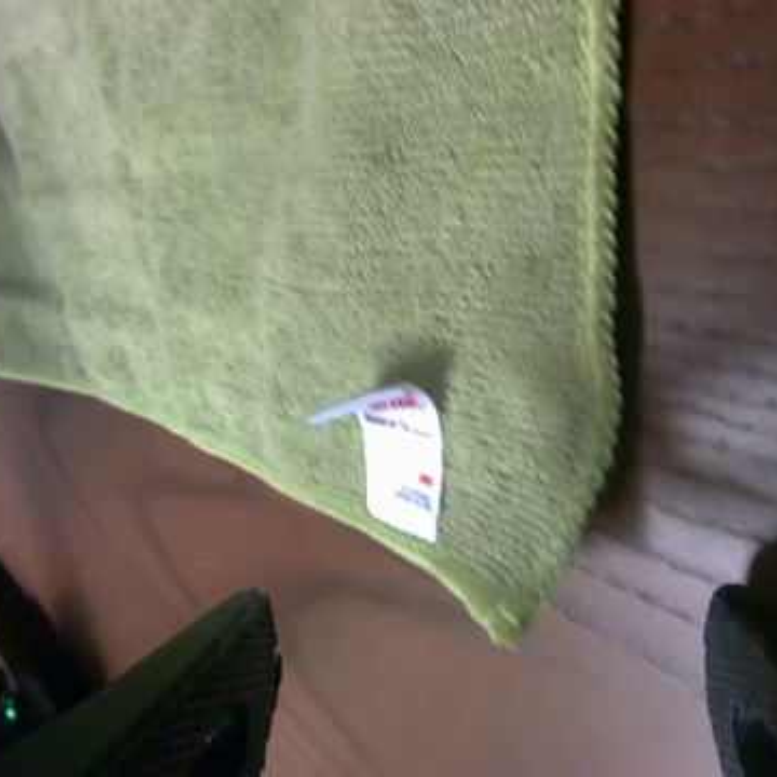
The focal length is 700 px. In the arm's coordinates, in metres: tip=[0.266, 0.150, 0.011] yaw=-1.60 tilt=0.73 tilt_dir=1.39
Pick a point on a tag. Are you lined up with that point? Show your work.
Tag: pixel (398, 417)
Where the gripper would land, going straight down: (585, 565)
Gap right in the image ~ -0.042 m
Gap up in the image ~ 0.016 m
Image right, in the arm's axes = (cos(yaw), sin(yaw)) = (cos(-1.60), sin(-1.60)) = (-0.029, -1.000)
Image up, in the arm's axes = (-sin(yaw), cos(yaw)) = (1.000, -0.029)
Move = gap right * image right + gap up * image up = -0.042 * (-0.029, -1.000) + 0.016 * (1.000, -0.029) = (0.017, 0.042) m
New position = tip + move = (0.266, 0.150) + (0.017, 0.042) = (0.283, 0.192) m
Distance to move = sqrt(0.017**2 + 0.042**2) = 0.045 m
Lined up (within 0.02 m)? 0.045 >= 0.02, so no
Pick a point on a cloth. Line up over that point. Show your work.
Cloth: pixel (283, 184)
Where the gripper would land, going straight down: (585, 565)
Gap right in the image ~ -0.077 m
Gap up in the image ~ 0.057 m
Image right, in the arm's axes = (cos(yaw), sin(yaw)) = (cos(-1.60), sin(-1.60)) = (-0.029, -1.000)
Image up, in the arm's axes = (-sin(yaw), cos(yaw)) = (1.000, -0.029)
Move = gap right * image right + gap up * image up = -0.077 * (-0.029, -1.000) + 0.057 * (1.000, -0.029) = (0.059, 0.075) m
New position = tip + move = (0.266, 0.150) + (0.059, 0.075) = (0.325, 0.225) m
Distance to move = sqrt(0.059**2 + 0.075**2) = 0.095 m
Lined up to begin with (within 0.02 m)? 0.095 >= 0.02, so no
